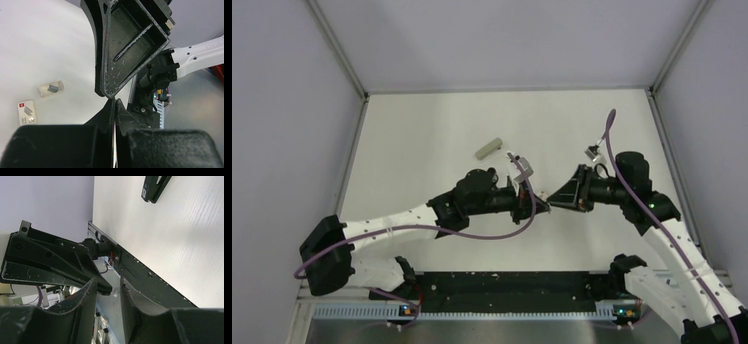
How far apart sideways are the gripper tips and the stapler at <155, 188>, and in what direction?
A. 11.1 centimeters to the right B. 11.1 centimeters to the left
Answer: A
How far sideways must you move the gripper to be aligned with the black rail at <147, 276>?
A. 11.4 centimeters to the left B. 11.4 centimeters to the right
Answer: B
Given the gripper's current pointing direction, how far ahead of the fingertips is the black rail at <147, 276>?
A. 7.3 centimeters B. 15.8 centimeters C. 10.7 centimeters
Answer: B
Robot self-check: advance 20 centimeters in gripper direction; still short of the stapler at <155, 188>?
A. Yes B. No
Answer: A
